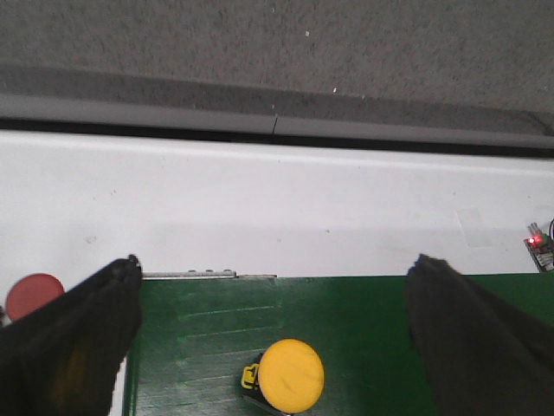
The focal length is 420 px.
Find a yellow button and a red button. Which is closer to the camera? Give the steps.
Yellow button: at (291, 367), depth ≈ 24.3 cm
Red button: at (37, 289), depth ≈ 30.0 cm
Comparison: 24.3 < 30.0
Closer to the camera: yellow button
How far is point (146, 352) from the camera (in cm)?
29.7
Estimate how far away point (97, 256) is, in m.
0.392
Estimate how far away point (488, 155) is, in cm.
54.1
